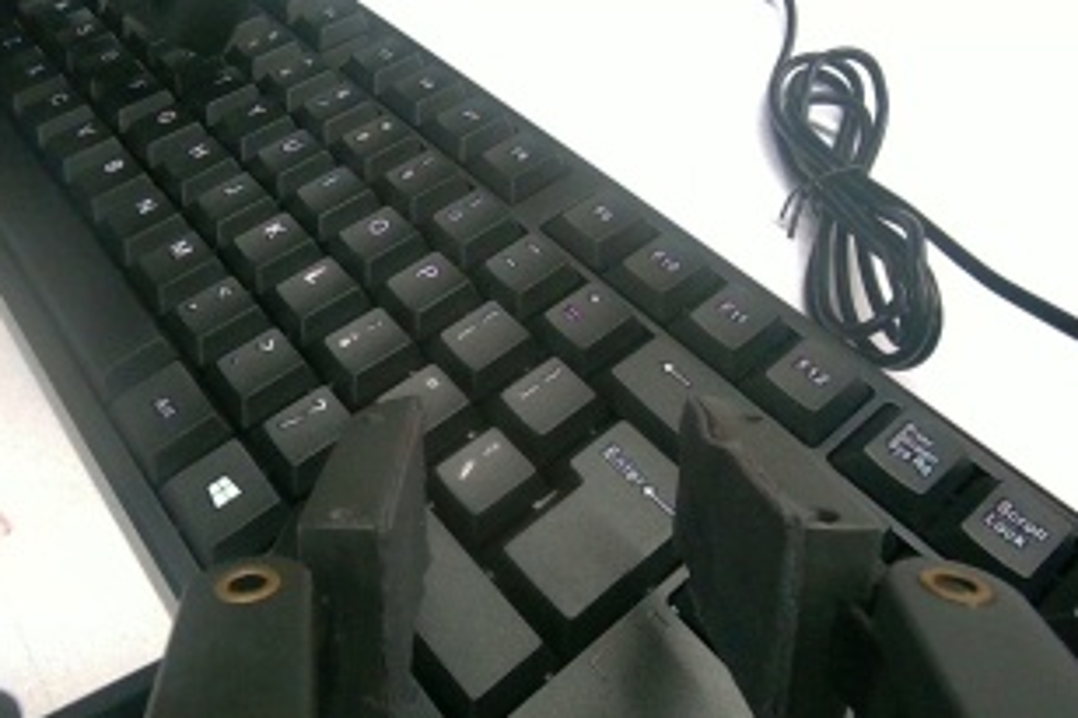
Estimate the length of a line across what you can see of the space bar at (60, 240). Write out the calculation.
Real size ≈ 1.7 cm
Opposite edges: (21, 266), (86, 225)
Apparent size = √((86 − 21)² + (266 − 225)²) = 77 px
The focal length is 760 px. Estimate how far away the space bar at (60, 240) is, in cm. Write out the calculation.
Distance from the camera = focal length × real size / apparent size = 760 × 1.7 / 77 = 16.8 cm
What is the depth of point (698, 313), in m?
0.15
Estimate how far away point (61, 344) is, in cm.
16.1
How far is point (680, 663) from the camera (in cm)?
11.8
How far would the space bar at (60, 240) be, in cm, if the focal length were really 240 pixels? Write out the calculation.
Distance from the camera = focal length × real size / apparent size = 240 × 1.7 / 77 = 5.3 cm
